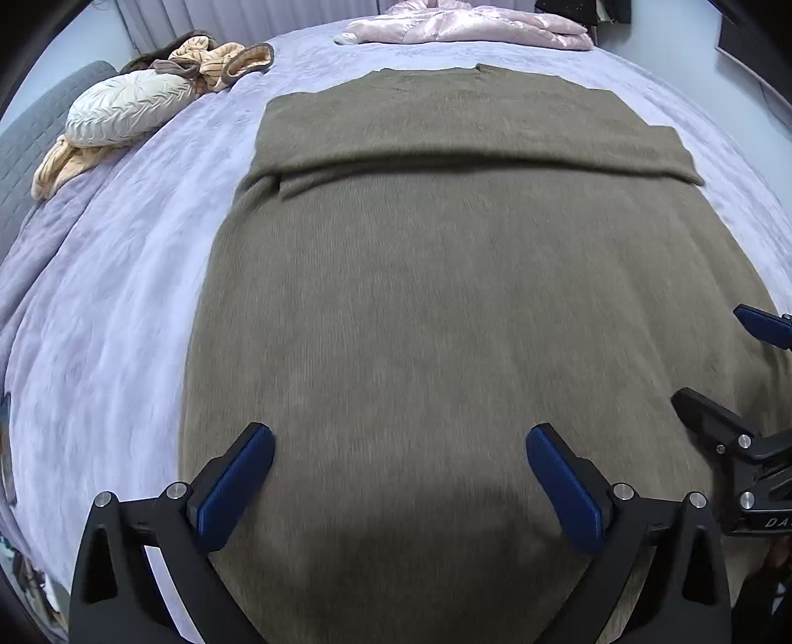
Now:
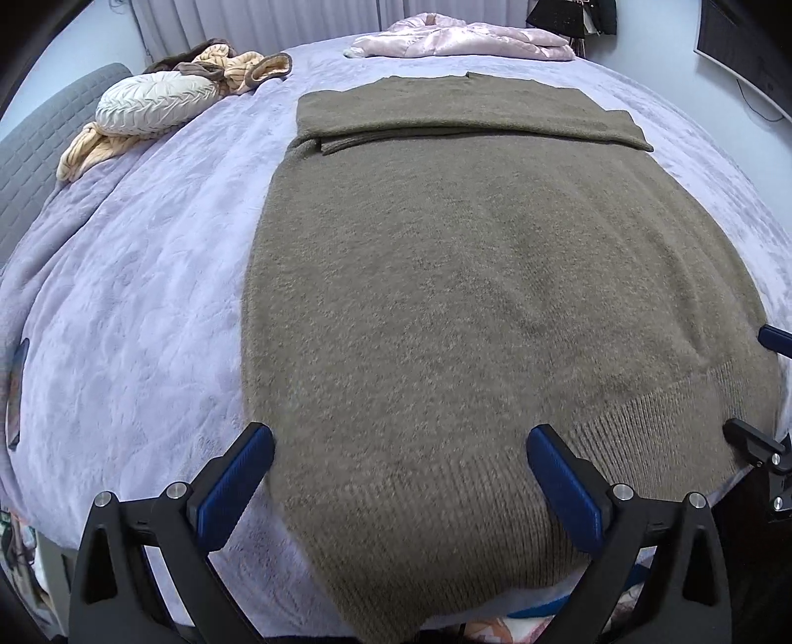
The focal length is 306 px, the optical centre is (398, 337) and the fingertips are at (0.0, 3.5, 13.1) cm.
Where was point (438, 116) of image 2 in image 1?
[443, 136]
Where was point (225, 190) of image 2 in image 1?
[163, 258]
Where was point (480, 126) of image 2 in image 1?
[502, 156]
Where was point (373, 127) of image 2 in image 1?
[348, 157]
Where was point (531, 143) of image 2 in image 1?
[572, 185]
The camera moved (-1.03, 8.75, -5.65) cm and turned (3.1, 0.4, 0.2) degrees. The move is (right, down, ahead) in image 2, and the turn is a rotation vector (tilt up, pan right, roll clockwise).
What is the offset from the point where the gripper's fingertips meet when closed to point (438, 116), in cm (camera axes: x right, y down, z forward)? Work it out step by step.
Same point in image 1: (443, 136)
Lens distortion: too large to triangulate
Estimated depth ≈ 23.2 cm
Right of the camera ≈ 3.8 cm
Down from the camera ≈ -20.8 cm
From the fingertips = (right, down, depth) - fingertips = (3.8, -20.8, 23.2) - (0.0, 3.5, 13.1) = (3.8, -24.3, 10.1) cm
Between the fingers? no
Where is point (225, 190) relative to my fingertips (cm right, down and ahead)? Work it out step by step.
Same point in image 1: (163, 258)
Lens distortion: too large to triangulate
Estimated depth ≈ 22.3 cm
Right of the camera ≈ -15.7 cm
Down from the camera ≈ -13.3 cm
From the fingertips = (right, down, depth) - fingertips = (-15.7, -13.3, 22.3) - (0.0, 3.5, 13.1) = (-15.7, -16.8, 9.2) cm
Between the fingers? no
